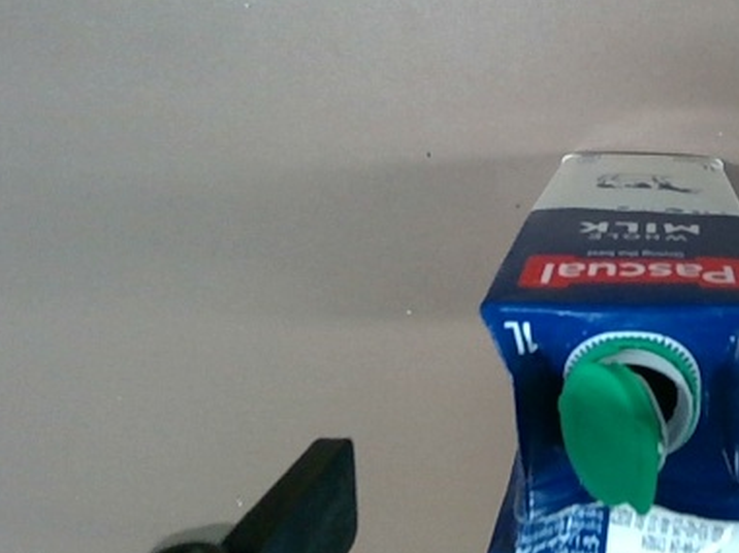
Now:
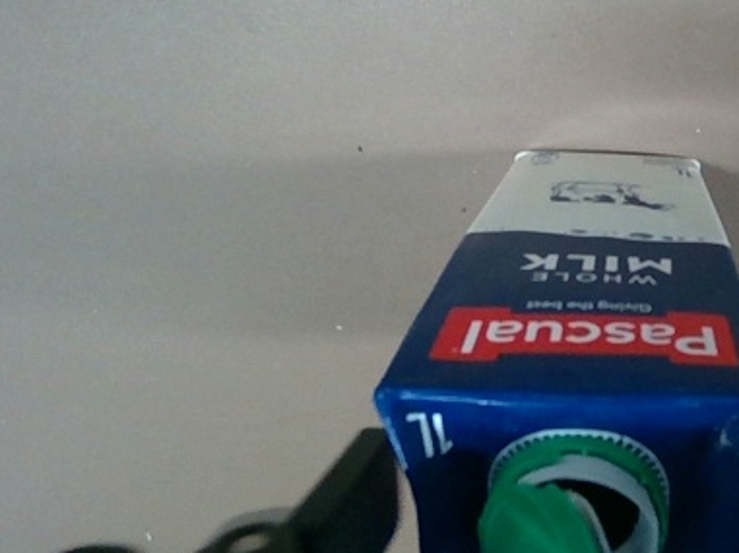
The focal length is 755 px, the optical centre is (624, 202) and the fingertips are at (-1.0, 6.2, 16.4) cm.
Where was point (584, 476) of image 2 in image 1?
[637, 362]
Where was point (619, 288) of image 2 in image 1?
[658, 243]
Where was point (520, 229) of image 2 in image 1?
[575, 207]
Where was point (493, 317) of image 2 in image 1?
[562, 261]
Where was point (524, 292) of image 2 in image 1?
[584, 245]
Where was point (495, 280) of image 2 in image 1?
[560, 238]
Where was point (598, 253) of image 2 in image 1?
[640, 221]
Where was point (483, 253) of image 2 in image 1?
[548, 222]
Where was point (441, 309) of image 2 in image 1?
[521, 257]
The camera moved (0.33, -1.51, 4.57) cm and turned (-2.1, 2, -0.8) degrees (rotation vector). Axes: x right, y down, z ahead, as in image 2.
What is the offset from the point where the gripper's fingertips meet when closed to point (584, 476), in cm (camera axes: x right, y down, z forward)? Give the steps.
Match in image 1: (637, 362)
Lens distortion: small
Corrected for the turn = (637, 362) rotated by (2.1, -2, 0.8) degrees = (609, 333)
Parallax in y = 333 − 476 = -143 px
Pixels from centre = 333 − 202 = 131 px
Depth = (focal length × move down − pixels from centre × move ahead) / parallax = (755 × (-1.51) − 131 × 4.57) / (-143) = (-1140.05 − 598.67) / (-143) = -1738.72 / (-143) = 12.2 cm
Right of the camera = (x − centre x) × depth / focal length = (584 − 624) × 12.2 / 755 = -0.6 cm
Down from the camera = (y − centre y) × depth / focal length = (476 − 202) × 12.2 / 755 = 4.4 cm
From the fingertips = (right, down, depth) − fingertips = (-0.6, 4.4, 12.2) − (-1.0, 6.2, 16.4) = (0.4, -1.8, -4.2) cm
Would the fingertips close on that exact spot? no
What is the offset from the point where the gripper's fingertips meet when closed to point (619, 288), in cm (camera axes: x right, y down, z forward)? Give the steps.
Match in image 1: (658, 243)
Lens distortion: small
Corrected for the turn = (658, 243) rotated by (2.1, -2, 0.8) degrees = (631, 216)
Parallax in y = 216 − 288 = -72 px
Pixels from centre = 216 − 202 = 14 px
Depth = (focal length × move down − pixels from centre × move ahead) / parallax = (755 × (-1.51) − 14 × 4.57) / (-72) = (-1140.05 − 63.98) / (-72) = -1204.03 / (-72) = 16.7 cm
Right of the camera = (x − centre x) × depth / focal length = (619 − 624) × 16.7 / 755 = -0.1 cm
Down from the camera = (y − centre y) × depth / focal length = (288 − 202) × 16.7 / 755 = 1.9 cm
From the fingertips = (right, down, depth) − fingertips = (-0.1, 1.9, 16.7) − (-1.0, 6.2, 16.4) = (0.9, -4.3, 0.3) cm
Would the fingertips close on that exact spot? no
